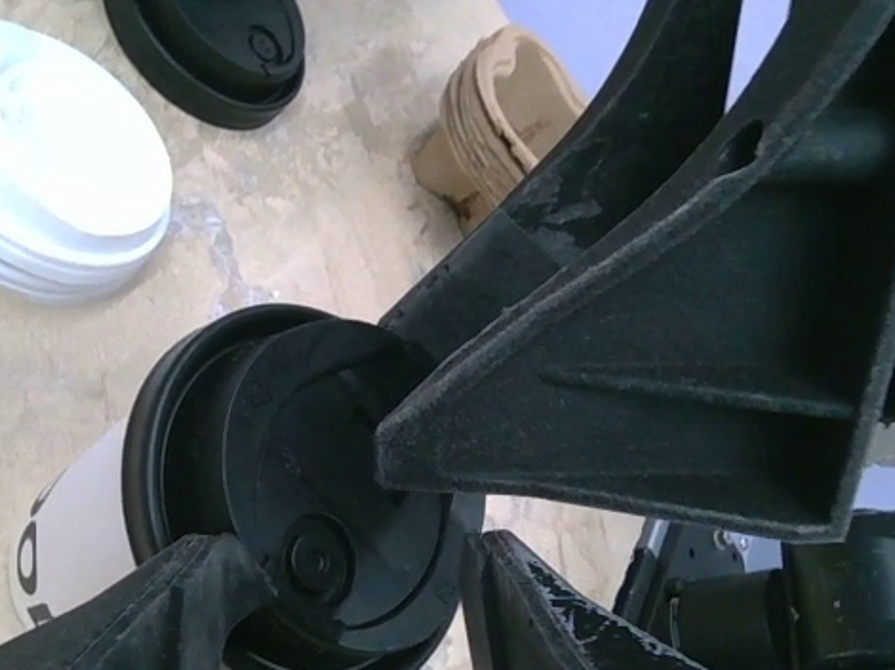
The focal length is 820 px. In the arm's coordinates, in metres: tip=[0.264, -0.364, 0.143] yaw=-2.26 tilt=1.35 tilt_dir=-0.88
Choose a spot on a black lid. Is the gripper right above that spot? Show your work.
Black lid: at (202, 8)
Spot straight below the gripper: (311, 561)
Offset right in the picture: about -0.002 m
Offset up in the picture: about 0.238 m
Picture right, in the arm's axes = (cos(yaw), sin(yaw)) = (cos(-2.26), sin(-2.26)) = (-0.636, -0.772)
Picture up, in the arm's axes = (-sin(yaw), cos(yaw)) = (0.772, -0.636)
Move = offset right * picture right + offset up * picture up = -0.002 * (-0.636, -0.772) + 0.238 * (0.772, -0.636) = (0.185, -0.150) m
Target = tip + move = (0.264, -0.364) + (0.185, -0.150) = (0.449, -0.514) m
Distance to move = sqrt(0.185^2 + (-0.150)^2) = 0.238 m
Lined up (within 0.02 m)? 0.238 >= 0.02, so no
